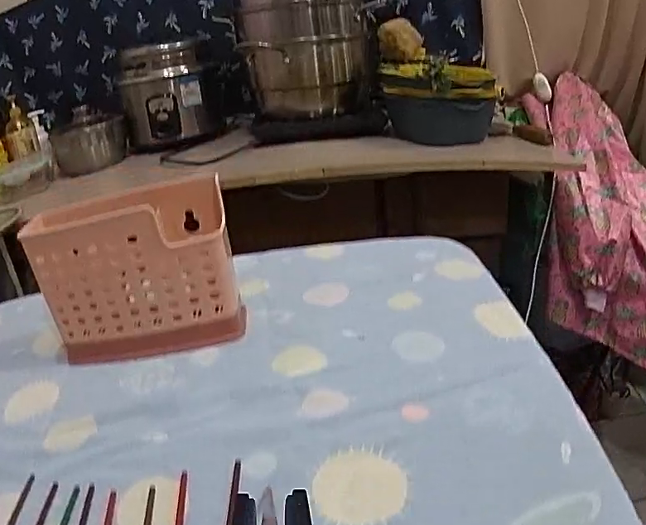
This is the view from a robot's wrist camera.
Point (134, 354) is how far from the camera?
47.0 cm
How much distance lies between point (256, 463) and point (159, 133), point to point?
96.9 cm
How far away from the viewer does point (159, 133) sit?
112.8 cm
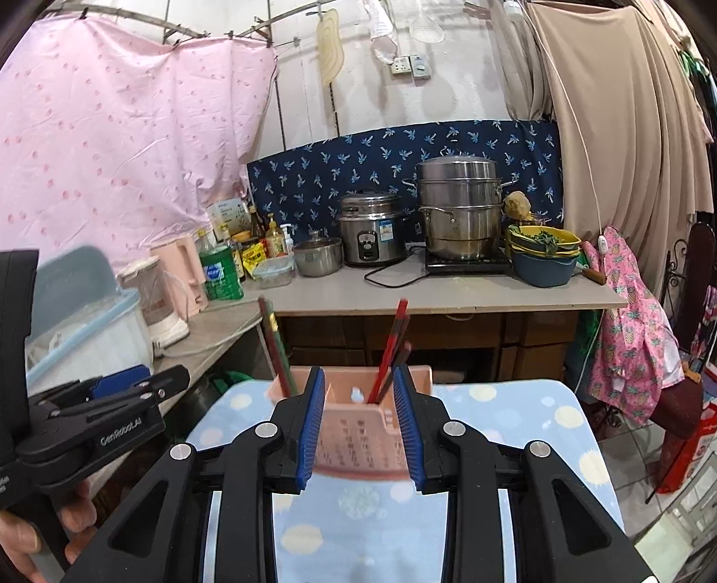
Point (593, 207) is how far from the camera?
83.5 cm
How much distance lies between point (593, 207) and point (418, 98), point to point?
89.5 cm
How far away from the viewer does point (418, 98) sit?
108.9 cm
